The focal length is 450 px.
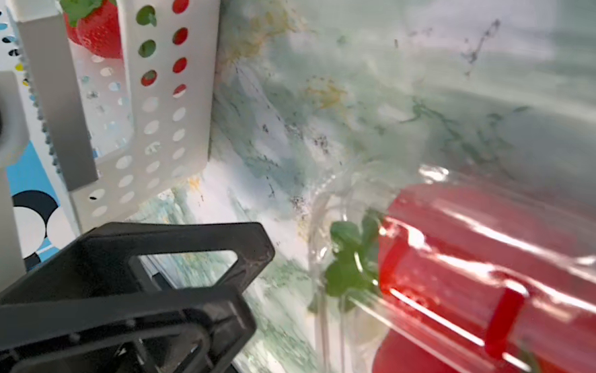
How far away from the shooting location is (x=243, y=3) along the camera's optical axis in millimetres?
174

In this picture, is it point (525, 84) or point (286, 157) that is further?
point (286, 157)

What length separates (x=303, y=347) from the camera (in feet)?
0.86

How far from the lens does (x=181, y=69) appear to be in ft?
0.65

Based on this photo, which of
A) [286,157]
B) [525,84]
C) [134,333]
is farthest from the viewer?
[286,157]

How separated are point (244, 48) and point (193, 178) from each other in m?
0.13

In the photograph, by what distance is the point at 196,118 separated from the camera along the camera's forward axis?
22.8 cm

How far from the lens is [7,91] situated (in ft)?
0.49

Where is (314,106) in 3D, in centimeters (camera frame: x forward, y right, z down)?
(16.6, 0.6, -2.8)

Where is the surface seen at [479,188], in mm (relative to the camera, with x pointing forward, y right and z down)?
(123, 46, 0)

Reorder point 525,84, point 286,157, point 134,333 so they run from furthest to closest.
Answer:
point 286,157 > point 134,333 > point 525,84

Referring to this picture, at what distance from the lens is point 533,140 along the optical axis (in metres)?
0.11

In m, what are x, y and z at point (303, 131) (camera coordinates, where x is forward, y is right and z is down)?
(0.177, 0.002, -0.020)

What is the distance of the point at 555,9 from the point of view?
0.09 metres

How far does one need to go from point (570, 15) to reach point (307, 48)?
0.268 feet

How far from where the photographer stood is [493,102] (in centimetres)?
11.0

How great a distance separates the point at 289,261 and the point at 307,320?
1.29 inches

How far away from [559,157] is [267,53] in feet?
0.35

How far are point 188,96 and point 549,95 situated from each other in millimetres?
156

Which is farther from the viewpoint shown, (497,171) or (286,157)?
(286,157)

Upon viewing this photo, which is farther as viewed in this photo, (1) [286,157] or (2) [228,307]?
(1) [286,157]

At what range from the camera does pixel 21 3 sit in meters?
0.13

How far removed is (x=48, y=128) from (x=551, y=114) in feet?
0.53
